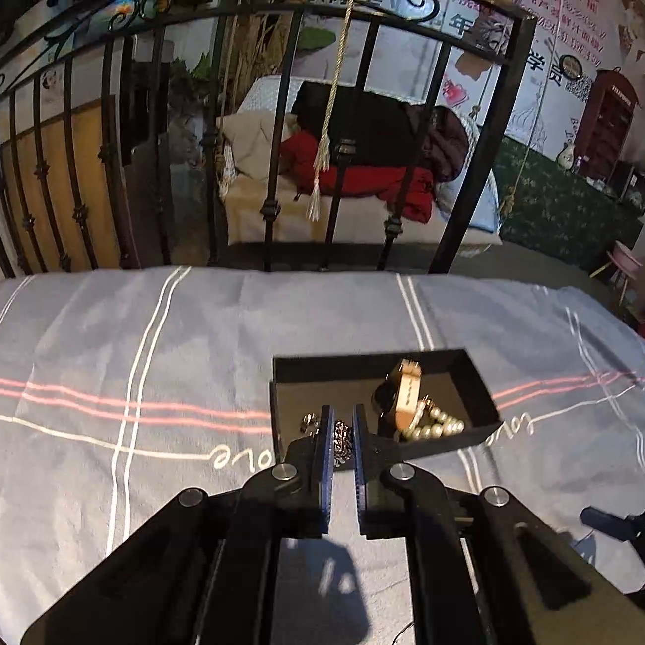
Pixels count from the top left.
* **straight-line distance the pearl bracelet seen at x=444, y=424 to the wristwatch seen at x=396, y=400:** 1.9 inches
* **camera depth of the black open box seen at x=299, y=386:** 11.1 inches
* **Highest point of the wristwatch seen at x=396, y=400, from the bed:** 2.0 inches
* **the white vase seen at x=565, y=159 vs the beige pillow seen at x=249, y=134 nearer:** the beige pillow
